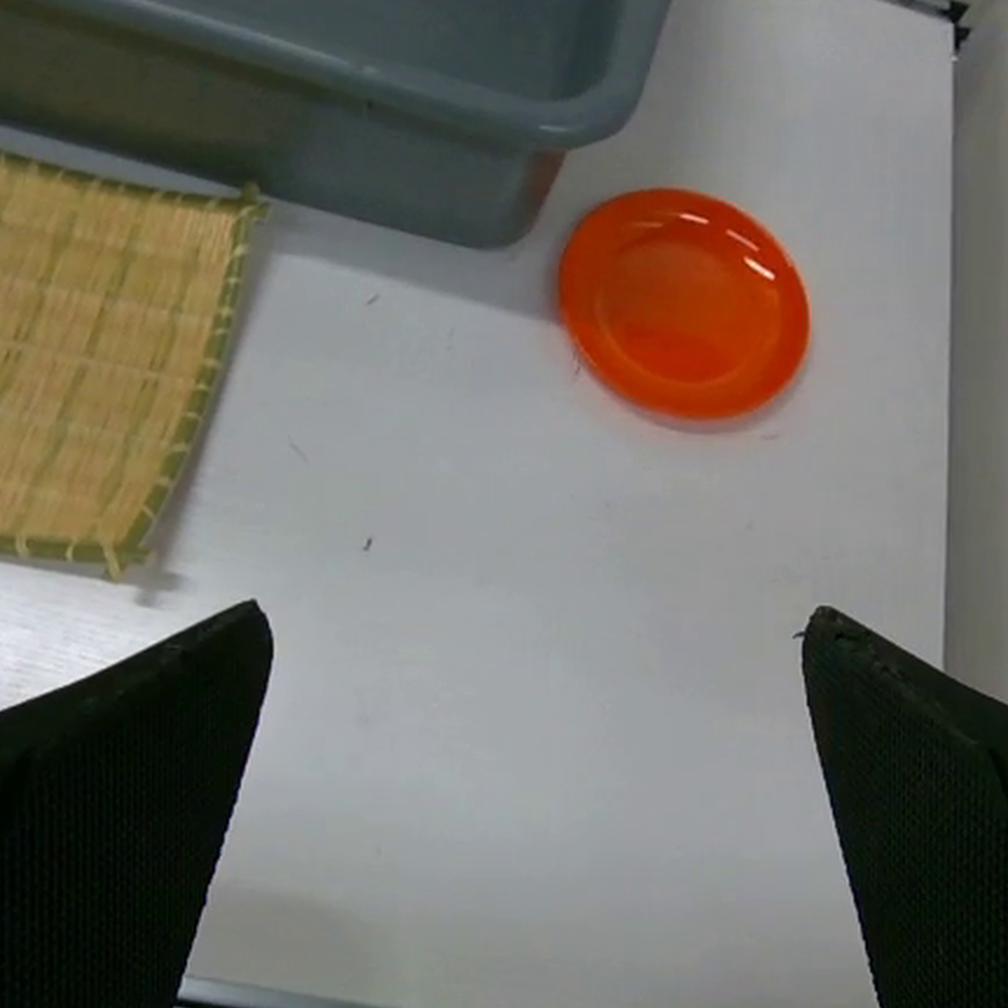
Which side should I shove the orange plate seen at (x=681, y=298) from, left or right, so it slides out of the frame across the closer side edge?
Left.
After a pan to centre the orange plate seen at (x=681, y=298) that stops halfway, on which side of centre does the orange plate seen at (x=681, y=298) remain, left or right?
Right.
